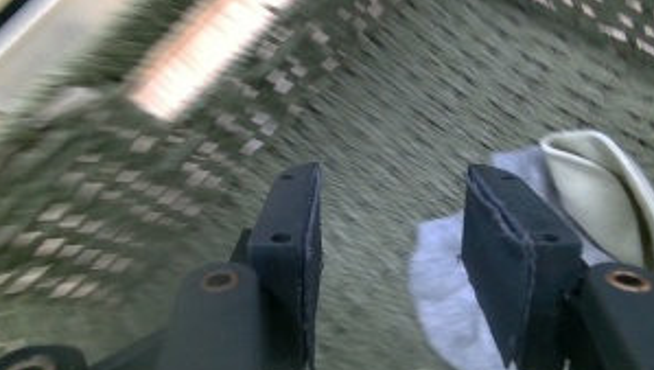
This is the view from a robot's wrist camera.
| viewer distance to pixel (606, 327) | 6 cm |
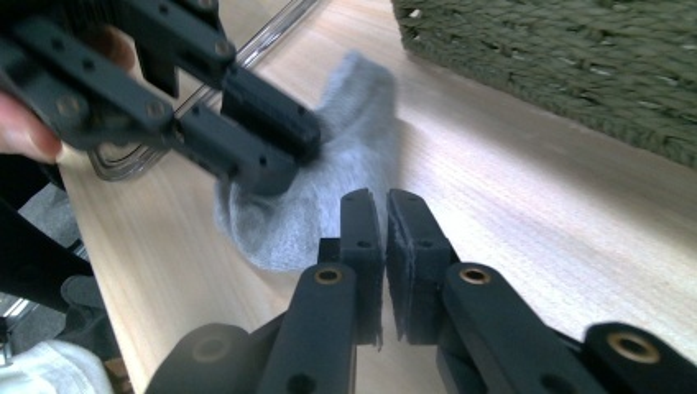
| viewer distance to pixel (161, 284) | 17 cm |
